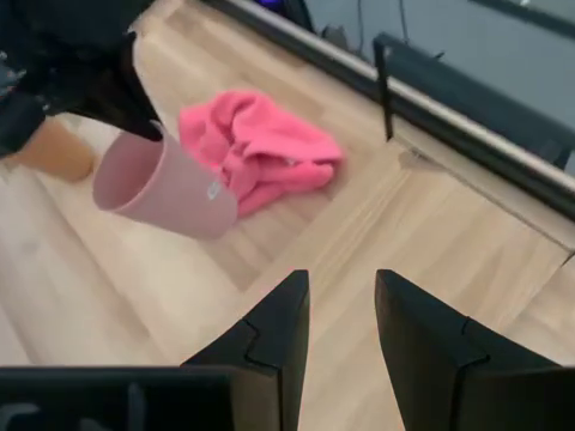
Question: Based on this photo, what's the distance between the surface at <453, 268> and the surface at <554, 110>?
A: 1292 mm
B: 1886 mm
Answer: A

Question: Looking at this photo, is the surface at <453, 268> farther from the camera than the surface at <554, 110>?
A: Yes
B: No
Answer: B

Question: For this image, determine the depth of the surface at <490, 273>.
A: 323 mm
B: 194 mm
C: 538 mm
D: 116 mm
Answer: A

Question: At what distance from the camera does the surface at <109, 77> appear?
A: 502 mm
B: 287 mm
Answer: B

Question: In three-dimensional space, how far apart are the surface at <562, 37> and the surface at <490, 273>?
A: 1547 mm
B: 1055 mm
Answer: A

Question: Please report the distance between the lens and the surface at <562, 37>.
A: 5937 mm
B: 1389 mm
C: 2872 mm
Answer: B

